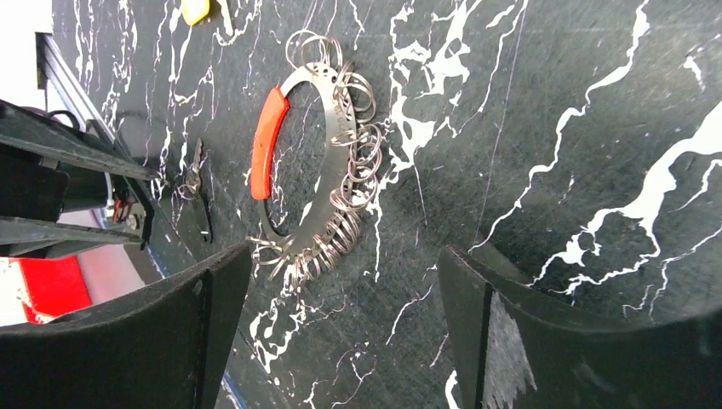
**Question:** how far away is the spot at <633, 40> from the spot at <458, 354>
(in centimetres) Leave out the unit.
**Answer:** 12.2

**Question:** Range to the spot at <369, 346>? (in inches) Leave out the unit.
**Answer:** 9.0

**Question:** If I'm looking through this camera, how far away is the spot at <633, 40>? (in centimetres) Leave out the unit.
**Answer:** 12.5

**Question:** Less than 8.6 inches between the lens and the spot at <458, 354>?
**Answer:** yes

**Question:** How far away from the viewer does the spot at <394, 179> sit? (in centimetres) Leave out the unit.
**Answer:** 19.7

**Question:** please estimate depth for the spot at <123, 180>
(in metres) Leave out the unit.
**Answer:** 0.444

